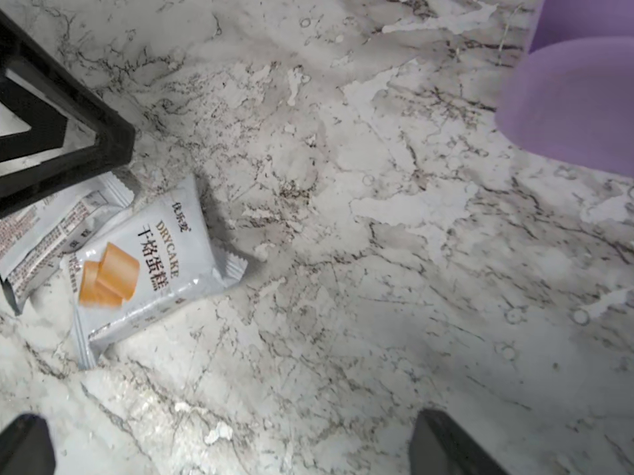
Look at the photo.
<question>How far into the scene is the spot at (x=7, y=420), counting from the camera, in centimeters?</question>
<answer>It's 20.5 cm away.</answer>
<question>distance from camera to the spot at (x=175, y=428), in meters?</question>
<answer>That's 0.194 m.</answer>
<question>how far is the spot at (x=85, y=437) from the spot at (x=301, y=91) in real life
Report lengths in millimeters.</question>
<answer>Close to 185 mm.</answer>
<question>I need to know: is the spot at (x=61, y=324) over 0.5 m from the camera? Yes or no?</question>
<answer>No</answer>
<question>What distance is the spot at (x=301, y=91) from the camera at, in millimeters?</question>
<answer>224 mm, roughly.</answer>
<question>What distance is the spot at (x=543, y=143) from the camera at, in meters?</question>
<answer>0.186 m, roughly.</answer>
